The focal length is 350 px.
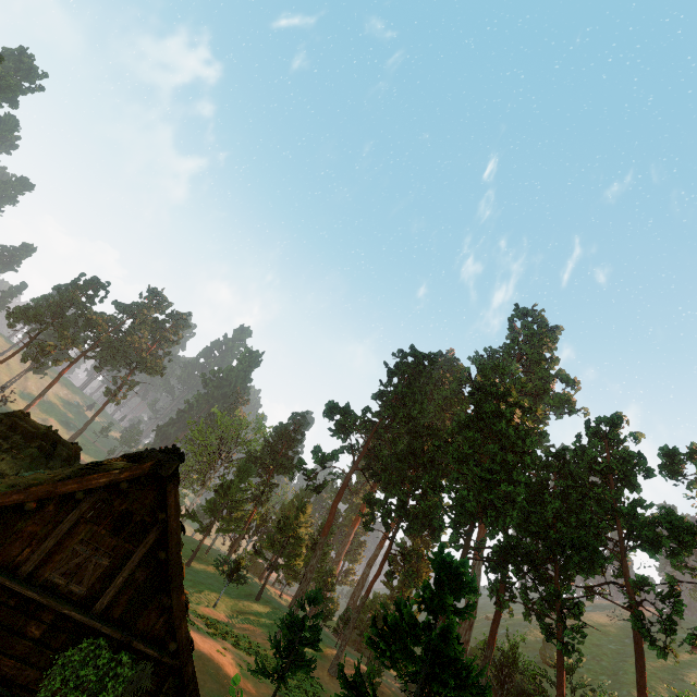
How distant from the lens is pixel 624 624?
65.6 metres

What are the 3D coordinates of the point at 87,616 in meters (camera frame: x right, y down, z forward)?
(-6.71, 6.91, 8.97)

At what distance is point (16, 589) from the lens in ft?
27.4

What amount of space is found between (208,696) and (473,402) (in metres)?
31.8

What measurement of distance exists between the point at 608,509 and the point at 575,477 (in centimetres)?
520

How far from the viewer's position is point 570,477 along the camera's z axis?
103 ft

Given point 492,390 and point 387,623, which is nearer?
point 387,623

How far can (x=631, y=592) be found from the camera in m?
26.4

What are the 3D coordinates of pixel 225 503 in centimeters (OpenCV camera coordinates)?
(-1779, 2253, 5059)

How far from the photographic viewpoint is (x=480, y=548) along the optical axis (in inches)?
1209

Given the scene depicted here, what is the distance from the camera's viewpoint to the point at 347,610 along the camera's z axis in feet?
123

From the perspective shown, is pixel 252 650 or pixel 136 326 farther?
pixel 136 326

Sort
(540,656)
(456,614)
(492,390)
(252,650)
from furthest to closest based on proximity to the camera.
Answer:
(540,656) > (492,390) > (252,650) > (456,614)

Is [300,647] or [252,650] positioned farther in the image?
[252,650]

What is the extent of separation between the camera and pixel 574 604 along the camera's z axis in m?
23.4

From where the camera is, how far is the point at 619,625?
6488 cm

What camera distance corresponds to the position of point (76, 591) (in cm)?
929

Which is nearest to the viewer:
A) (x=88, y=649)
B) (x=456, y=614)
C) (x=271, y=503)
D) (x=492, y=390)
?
(x=88, y=649)

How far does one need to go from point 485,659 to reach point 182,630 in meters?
28.1

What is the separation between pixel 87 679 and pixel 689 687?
67837 millimetres

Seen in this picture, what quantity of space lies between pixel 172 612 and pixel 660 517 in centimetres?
3213

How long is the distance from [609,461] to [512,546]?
1434 centimetres

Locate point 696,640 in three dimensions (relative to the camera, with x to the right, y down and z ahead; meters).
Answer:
(21.36, 17.95, 21.39)
